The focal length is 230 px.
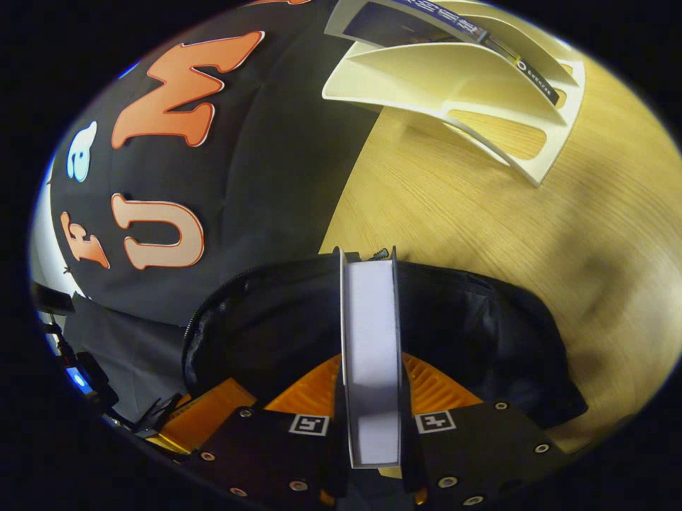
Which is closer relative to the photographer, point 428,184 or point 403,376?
point 403,376

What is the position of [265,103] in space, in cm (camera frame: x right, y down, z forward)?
(-17.5, -37.3, 37.0)

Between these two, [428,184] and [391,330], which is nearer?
[391,330]

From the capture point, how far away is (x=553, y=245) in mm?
141

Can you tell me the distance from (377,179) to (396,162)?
7.3cm

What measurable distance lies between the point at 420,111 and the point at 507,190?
0.483ft

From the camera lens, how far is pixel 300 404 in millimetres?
78

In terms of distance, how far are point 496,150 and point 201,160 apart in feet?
1.822

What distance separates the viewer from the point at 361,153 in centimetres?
56.3

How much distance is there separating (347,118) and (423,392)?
1.947ft

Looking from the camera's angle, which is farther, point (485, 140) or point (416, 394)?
point (485, 140)

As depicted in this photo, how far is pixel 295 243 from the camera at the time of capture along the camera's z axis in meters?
0.732

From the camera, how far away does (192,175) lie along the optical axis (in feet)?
1.422

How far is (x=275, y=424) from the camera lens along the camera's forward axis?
0.056m

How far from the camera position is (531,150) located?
0.492ft

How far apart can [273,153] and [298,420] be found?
22.10 inches

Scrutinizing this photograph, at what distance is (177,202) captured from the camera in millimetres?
465

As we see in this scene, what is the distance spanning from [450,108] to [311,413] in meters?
0.420

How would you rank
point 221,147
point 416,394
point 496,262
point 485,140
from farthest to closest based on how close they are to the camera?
point 221,147 > point 496,262 > point 485,140 > point 416,394

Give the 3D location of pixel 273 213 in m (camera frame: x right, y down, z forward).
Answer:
(-0.190, -0.134, 0.614)

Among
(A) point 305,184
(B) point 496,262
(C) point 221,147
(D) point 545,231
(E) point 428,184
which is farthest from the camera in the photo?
(A) point 305,184

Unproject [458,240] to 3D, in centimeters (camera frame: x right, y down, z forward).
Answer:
(14.5, -2.3, 25.7)

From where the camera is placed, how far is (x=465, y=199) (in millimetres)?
248
